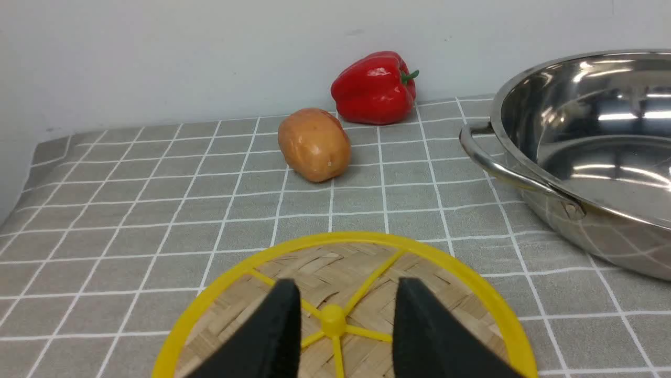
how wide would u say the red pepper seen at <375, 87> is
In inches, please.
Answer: 3.6 inches wide.
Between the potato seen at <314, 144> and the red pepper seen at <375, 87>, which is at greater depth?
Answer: The red pepper, I'd say.
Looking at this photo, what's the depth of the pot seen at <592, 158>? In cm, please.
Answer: I'd say 42.6 centimetres.
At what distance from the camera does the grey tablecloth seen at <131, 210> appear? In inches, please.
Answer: Looks like 17.4 inches.
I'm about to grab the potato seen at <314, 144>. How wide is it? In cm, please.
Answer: 6.0 centimetres wide.
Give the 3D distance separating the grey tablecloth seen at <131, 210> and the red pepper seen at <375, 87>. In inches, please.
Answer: Around 10.5 inches.
